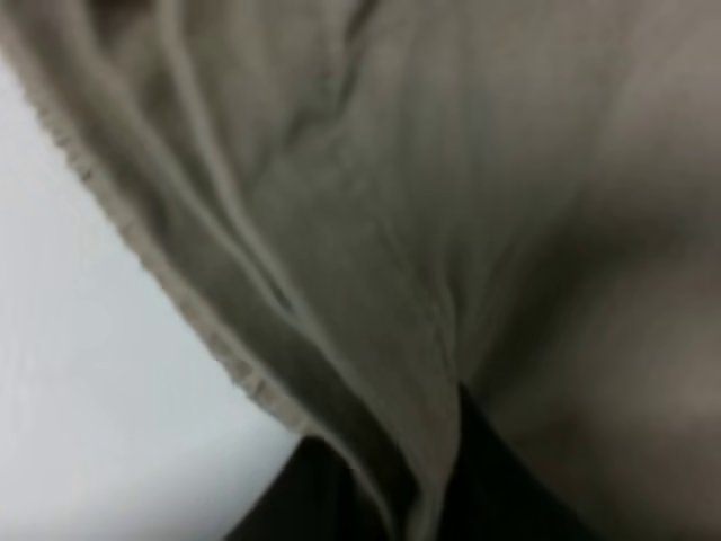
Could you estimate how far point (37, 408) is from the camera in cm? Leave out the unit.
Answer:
12.7
